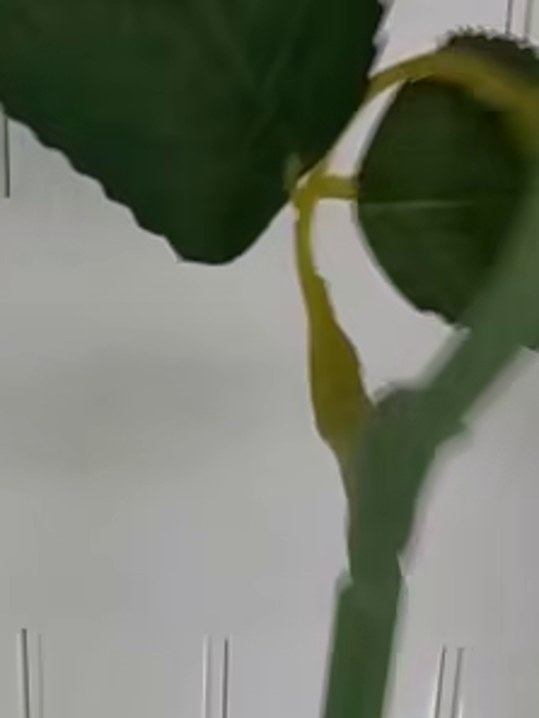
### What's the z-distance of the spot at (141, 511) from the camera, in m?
Roughly 0.228 m from the viewpoint.

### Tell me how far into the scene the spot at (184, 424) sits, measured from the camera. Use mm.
That's 224 mm.

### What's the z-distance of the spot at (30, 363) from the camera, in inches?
It's roughly 8.8 in from the lens.

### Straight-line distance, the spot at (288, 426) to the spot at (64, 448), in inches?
Roughly 2.1 in in a straight line.

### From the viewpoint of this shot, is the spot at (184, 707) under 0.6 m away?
Yes

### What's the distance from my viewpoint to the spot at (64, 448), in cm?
That's 22.7 cm.

